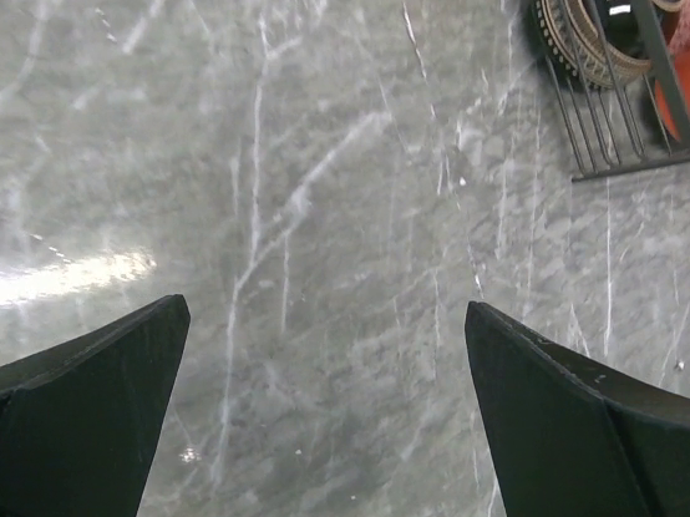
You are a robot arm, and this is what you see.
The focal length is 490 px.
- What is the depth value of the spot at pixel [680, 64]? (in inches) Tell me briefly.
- That's 15.4 in.
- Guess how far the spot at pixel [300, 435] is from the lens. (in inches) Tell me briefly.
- It's roughly 11.2 in from the lens.
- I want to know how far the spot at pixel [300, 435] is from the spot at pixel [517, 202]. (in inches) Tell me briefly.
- That's roughly 8.8 in.
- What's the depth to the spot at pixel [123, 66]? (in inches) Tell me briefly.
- Maybe 10.8 in.
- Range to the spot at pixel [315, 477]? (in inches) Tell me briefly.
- 11.1 in or so.
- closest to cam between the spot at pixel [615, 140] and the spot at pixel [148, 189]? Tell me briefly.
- The spot at pixel [148, 189] sits closer.
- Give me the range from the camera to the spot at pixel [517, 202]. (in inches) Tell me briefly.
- Depth: 14.2 in.
